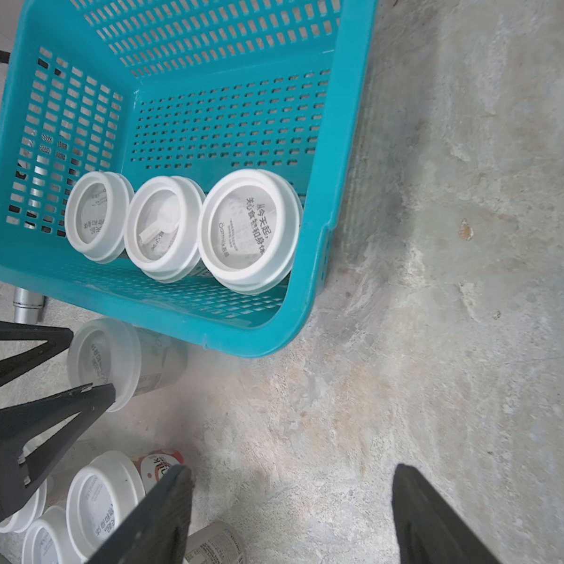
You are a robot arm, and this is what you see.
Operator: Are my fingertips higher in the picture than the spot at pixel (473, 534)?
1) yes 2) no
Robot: 1
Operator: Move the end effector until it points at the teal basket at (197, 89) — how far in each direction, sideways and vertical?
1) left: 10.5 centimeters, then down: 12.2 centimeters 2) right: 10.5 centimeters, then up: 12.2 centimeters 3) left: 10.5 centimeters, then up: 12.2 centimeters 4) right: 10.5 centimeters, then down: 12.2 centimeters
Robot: 3
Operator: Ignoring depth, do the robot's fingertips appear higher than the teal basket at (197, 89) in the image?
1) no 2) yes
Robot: 1
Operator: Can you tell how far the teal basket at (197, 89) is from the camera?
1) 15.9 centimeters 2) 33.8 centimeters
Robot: 2
